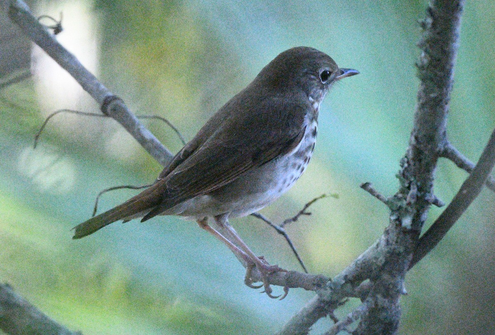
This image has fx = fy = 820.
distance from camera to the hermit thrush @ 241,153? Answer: 399 mm
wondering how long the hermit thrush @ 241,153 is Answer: 153 mm
